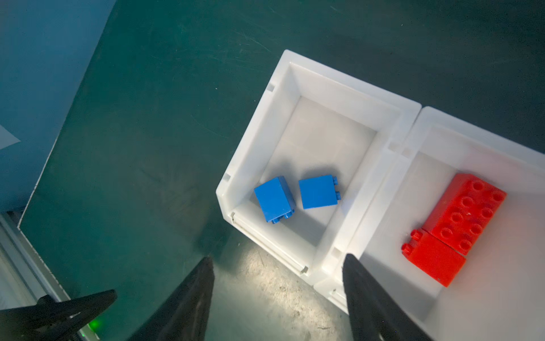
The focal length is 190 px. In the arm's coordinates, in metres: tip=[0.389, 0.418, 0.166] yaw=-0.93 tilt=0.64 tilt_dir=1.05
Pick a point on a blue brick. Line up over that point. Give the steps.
Blue brick: pixel (273, 193)
Where the gripper would land: (304, 217)
Error right in the picture ≈ -0.030 m
Error up in the picture ≈ 0.028 m
Picture right, in the arm's axes = (cos(yaw), sin(yaw)) = (cos(-0.93), sin(-0.93)) = (0.598, -0.802)
Picture up, in the arm's axes = (-sin(yaw), cos(yaw)) = (0.802, 0.598)
Move = error right × picture right + error up × picture up = -0.030 × (0.598, -0.802) + 0.028 × (0.802, 0.598) = (0.005, 0.041) m
Target = tip + move = (0.389, 0.418) + (0.005, 0.041) = (0.394, 0.459) m
Length of the move = √(0.005² + 0.041²) = 0.041 m
Lined up to begin with (within 0.02 m)? 0.041 ≥ 0.02, so no
